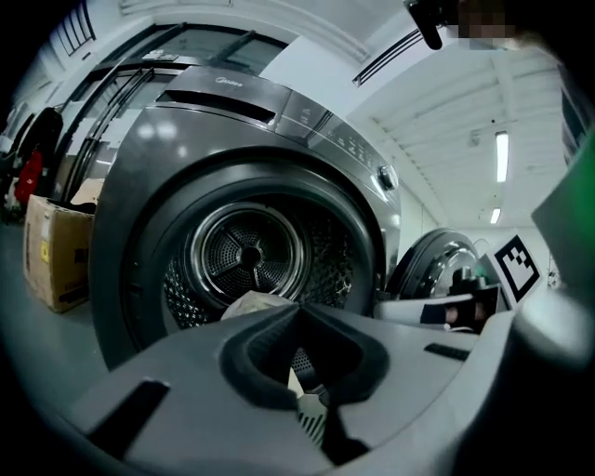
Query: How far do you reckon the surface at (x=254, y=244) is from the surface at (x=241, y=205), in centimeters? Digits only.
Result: 18.1
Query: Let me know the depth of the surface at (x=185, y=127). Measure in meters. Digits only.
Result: 0.117
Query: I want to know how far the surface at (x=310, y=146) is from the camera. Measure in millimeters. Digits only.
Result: 189
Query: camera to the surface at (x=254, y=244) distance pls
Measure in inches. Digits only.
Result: 24.7
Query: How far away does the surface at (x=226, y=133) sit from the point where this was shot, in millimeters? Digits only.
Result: 139
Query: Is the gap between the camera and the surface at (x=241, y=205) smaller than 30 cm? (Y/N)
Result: N
